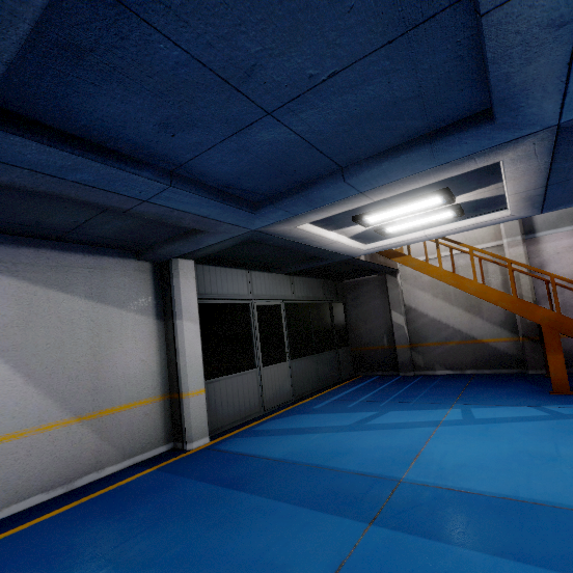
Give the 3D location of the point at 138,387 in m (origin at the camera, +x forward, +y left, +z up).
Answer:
(6.24, 2.78, -1.92)

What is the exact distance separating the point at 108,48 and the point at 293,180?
7.95 ft

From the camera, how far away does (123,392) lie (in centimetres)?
600

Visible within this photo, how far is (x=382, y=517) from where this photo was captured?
11.3 feet

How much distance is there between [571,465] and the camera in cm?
404

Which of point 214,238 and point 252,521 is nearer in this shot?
point 252,521

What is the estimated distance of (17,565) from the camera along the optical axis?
338 centimetres

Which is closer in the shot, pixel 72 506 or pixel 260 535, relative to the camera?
pixel 260 535

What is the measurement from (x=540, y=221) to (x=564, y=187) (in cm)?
575

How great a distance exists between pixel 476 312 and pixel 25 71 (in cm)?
1176

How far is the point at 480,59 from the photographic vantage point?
8.42 feet

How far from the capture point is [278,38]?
2.21 metres

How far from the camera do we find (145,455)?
6118 millimetres

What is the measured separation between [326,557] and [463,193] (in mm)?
5313

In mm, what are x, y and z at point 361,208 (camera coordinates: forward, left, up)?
(5566, -1261, 1295)

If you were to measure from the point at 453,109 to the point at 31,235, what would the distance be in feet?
19.3

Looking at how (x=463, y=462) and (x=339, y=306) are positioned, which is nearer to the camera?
(x=463, y=462)

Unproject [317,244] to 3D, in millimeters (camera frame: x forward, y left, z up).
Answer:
(6981, -649, 867)

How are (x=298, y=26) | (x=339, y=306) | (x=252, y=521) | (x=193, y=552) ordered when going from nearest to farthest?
1. (x=298, y=26)
2. (x=193, y=552)
3. (x=252, y=521)
4. (x=339, y=306)

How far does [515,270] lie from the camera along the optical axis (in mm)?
9566

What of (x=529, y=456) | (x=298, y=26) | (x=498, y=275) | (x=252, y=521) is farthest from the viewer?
(x=498, y=275)

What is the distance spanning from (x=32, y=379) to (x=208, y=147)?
4.40 m

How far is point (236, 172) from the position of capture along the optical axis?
3922 mm
